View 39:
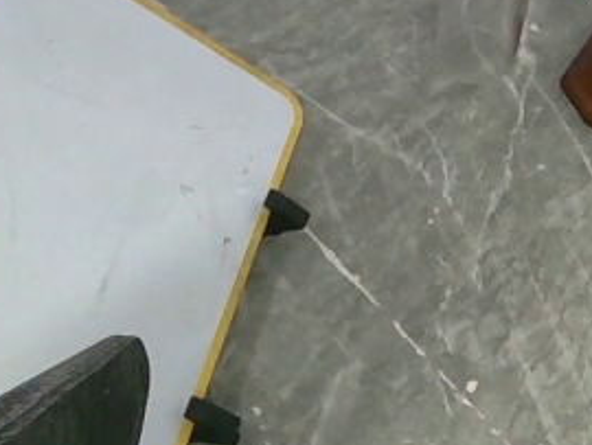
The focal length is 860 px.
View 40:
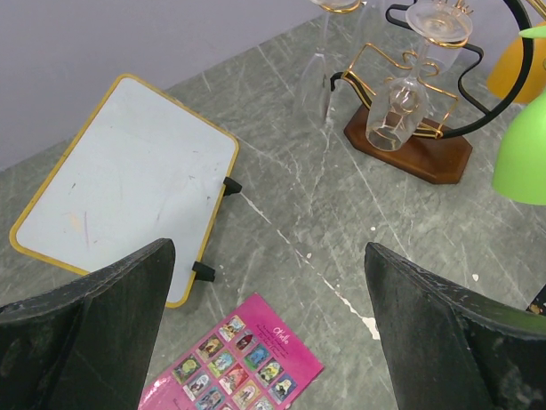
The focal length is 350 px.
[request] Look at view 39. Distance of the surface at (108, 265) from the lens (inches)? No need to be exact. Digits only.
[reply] 19
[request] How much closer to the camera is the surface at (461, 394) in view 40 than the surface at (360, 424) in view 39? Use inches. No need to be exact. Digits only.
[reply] 17
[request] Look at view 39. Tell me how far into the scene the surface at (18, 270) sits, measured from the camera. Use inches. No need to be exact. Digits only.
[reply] 18
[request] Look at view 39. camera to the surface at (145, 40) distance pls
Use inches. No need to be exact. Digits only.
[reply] 22
